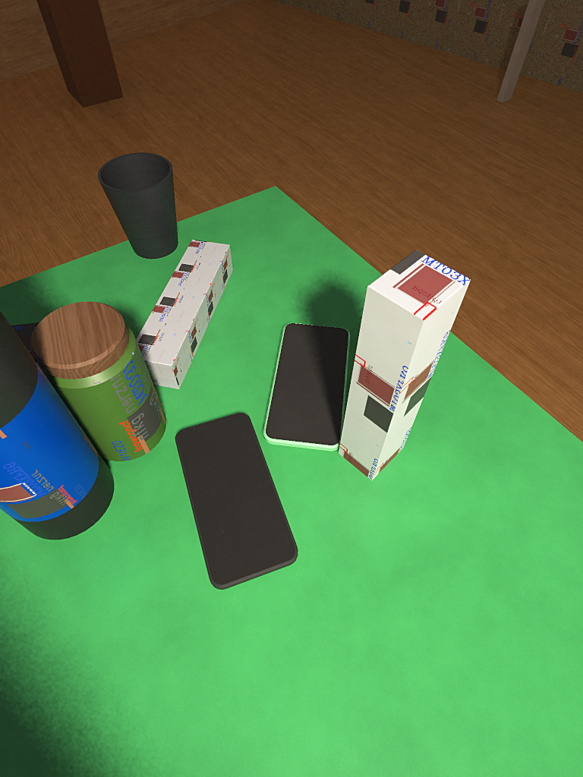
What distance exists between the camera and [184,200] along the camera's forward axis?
2.259 m

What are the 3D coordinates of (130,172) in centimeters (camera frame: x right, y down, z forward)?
(-18.8, -25.3, 54.9)

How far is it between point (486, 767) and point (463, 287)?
29.3cm

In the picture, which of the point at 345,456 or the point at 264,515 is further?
the point at 345,456

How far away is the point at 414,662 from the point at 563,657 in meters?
0.104

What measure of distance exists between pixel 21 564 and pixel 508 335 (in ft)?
5.741

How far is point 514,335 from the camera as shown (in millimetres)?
1743

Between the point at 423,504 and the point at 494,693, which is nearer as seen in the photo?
the point at 494,693

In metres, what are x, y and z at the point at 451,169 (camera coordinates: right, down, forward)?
(0.831, -1.138, 2.434)

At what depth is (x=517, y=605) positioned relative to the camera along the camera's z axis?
1.129 ft

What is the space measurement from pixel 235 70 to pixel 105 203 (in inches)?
65.14

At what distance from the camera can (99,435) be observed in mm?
370

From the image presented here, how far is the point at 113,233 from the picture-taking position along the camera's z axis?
210.6 centimetres

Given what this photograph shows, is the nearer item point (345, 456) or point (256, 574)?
point (256, 574)

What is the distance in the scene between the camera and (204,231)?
611 mm

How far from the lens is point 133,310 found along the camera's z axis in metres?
0.524

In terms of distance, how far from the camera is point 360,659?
0.323 metres
